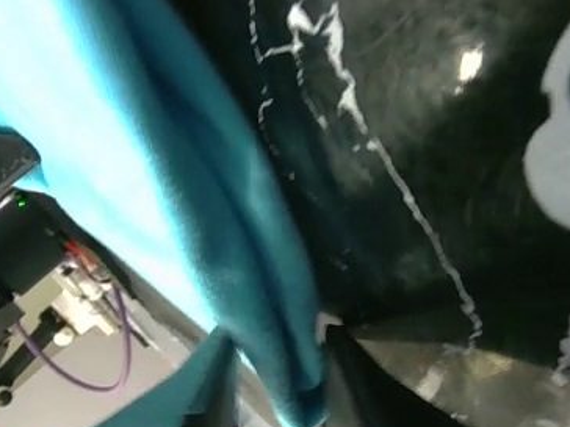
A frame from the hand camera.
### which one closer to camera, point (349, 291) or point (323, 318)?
point (349, 291)

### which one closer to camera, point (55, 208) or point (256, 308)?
point (256, 308)

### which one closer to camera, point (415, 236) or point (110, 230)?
point (415, 236)

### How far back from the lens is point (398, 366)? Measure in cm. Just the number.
13.3

